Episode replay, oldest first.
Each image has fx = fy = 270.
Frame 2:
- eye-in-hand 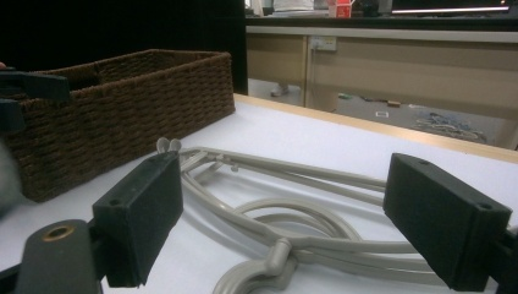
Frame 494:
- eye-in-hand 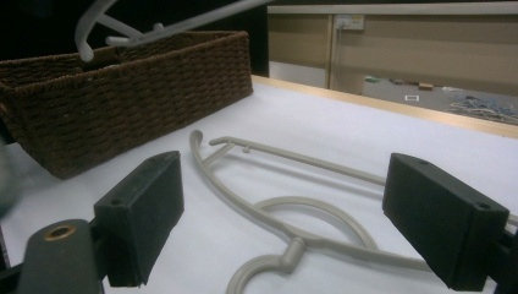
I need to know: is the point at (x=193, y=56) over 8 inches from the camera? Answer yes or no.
yes
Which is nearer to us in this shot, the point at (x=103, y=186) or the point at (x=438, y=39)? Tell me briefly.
Going with the point at (x=103, y=186).
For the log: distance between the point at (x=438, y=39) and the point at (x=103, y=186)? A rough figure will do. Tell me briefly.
~65 inches
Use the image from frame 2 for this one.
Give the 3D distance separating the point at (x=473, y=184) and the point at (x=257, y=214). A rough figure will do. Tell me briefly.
Looks like 11 inches.
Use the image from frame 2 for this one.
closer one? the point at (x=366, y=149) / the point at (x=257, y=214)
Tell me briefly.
The point at (x=257, y=214) is closest.
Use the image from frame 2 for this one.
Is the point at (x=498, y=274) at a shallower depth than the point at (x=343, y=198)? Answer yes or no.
yes
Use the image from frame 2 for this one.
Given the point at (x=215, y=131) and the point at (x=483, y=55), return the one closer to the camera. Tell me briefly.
The closer one is the point at (x=215, y=131).
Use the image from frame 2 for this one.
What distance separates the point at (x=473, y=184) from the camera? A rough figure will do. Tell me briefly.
14 inches or so.
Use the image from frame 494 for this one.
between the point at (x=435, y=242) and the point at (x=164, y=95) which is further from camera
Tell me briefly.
The more distant is the point at (x=164, y=95).
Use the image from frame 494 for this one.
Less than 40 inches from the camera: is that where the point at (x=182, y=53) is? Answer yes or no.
yes
